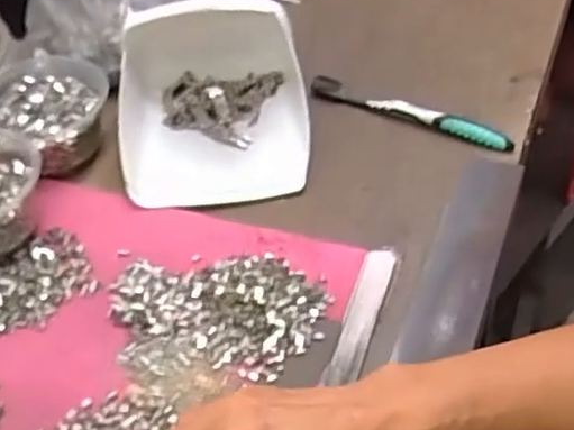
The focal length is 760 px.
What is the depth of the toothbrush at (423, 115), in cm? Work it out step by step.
Edge pixels: (311, 83), (514, 145)
Actual span across the line of sight ≈ 18.2 cm
Apparent span = √((514 − 311)² + (145 − 83)²) = 212 px
Depth = focal length × actual span / apparent span = 760 × 18.2 / 212 = 65.2 cm
